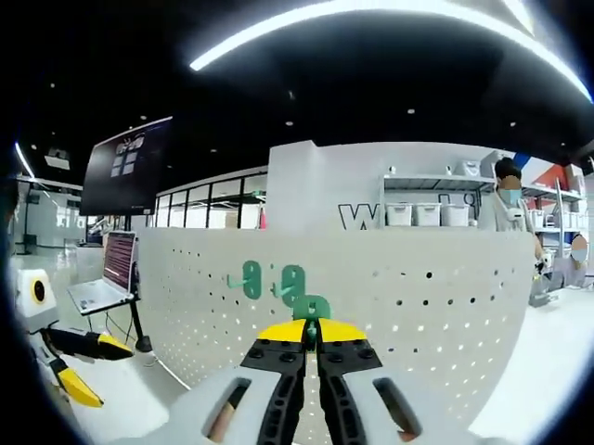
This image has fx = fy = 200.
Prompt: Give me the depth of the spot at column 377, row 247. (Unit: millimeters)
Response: 166 mm

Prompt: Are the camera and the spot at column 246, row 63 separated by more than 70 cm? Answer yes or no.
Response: yes

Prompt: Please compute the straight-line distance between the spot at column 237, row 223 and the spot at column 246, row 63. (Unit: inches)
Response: 122.7 in

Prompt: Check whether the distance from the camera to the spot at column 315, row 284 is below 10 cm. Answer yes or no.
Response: no

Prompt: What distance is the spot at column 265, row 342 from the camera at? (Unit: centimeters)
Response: 7.7 cm

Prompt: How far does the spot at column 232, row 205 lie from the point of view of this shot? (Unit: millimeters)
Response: 4058 mm

